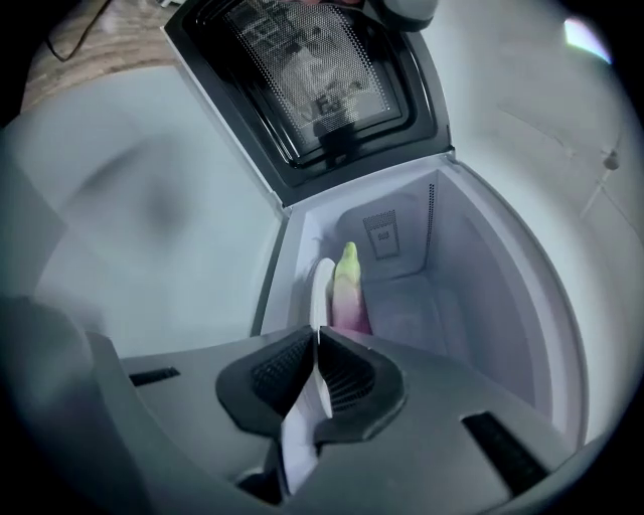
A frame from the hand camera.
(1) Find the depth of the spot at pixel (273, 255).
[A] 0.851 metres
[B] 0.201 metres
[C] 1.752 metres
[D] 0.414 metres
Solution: B
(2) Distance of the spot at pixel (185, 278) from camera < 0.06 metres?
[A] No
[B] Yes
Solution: A
